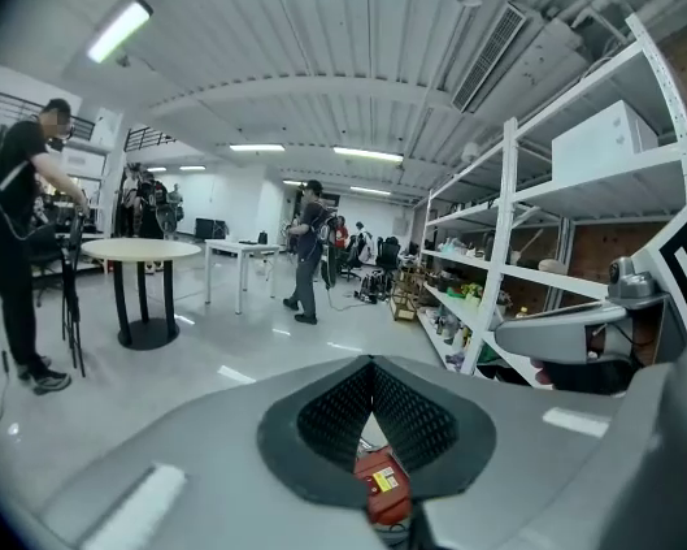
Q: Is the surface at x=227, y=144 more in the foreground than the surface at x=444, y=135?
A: no
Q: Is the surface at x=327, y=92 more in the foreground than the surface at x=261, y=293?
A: yes
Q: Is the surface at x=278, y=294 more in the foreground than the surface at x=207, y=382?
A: no
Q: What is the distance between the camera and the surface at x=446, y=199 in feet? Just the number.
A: 8
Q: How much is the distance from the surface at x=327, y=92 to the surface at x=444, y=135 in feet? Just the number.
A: 6
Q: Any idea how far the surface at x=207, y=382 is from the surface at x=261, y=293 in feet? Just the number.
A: 6
